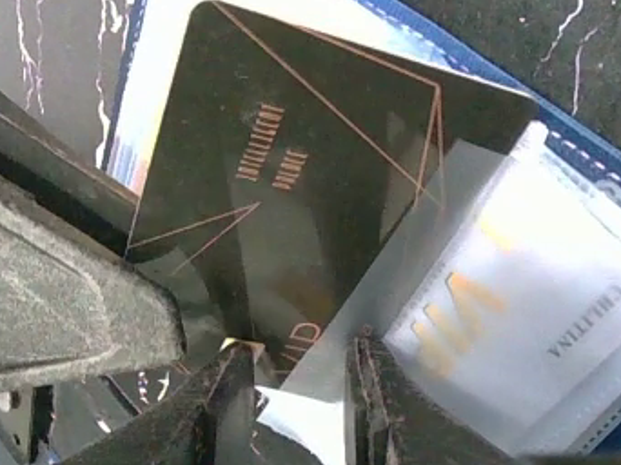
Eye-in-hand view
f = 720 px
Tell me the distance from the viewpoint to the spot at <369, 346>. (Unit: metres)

About 0.135m from the camera.

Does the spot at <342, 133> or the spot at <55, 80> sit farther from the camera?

The spot at <55, 80> is more distant.

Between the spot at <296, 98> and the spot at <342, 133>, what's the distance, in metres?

They're about 0.010m apart.

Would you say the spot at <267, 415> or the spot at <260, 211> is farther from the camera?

The spot at <267, 415>, by depth.

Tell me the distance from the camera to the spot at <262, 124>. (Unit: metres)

Looks like 0.110m.

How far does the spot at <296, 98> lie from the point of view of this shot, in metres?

0.108m.

